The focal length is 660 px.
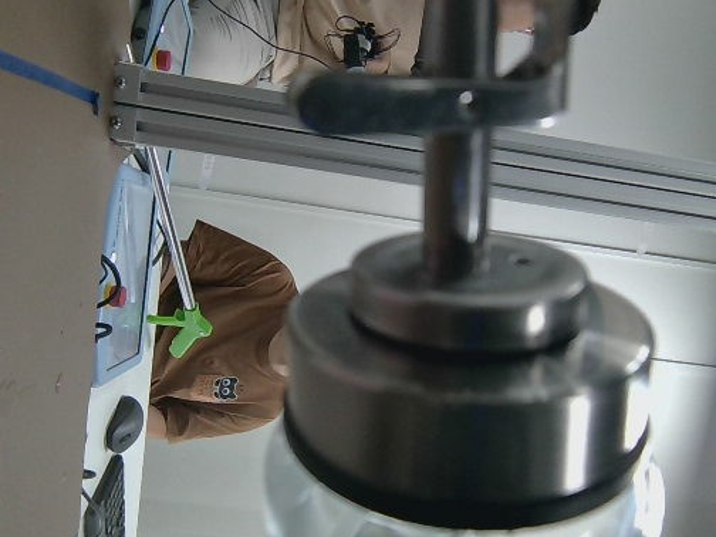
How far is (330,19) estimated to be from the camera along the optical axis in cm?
160.9

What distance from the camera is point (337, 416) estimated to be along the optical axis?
21.1 centimetres

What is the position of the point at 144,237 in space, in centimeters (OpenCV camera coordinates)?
(-32.7, -4.6, 101.8)

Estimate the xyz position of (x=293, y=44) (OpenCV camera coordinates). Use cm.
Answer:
(-15.4, -53.5, 159.5)

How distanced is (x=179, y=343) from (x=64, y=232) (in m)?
0.77

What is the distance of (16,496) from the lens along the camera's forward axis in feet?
1.56

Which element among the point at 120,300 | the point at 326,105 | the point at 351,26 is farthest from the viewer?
the point at 351,26

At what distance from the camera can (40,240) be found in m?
0.46

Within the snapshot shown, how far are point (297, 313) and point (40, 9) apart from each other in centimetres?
30.4

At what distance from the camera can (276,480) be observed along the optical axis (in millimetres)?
244

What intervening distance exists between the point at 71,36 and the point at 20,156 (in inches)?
4.18

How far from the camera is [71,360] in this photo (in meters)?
0.56

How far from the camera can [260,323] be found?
1.66 metres

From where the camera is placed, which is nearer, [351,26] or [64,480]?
[64,480]

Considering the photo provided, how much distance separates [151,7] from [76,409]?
0.59 m

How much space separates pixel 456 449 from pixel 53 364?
415mm

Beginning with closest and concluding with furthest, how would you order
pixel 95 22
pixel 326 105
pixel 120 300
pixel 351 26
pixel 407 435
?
pixel 326 105, pixel 407 435, pixel 95 22, pixel 120 300, pixel 351 26

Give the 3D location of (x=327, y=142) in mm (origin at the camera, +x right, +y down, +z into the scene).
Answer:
(-26, -108, 568)

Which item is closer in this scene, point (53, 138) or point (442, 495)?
point (442, 495)

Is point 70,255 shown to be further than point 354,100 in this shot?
Yes

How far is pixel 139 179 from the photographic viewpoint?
943 millimetres

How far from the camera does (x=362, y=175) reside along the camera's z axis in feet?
1.88
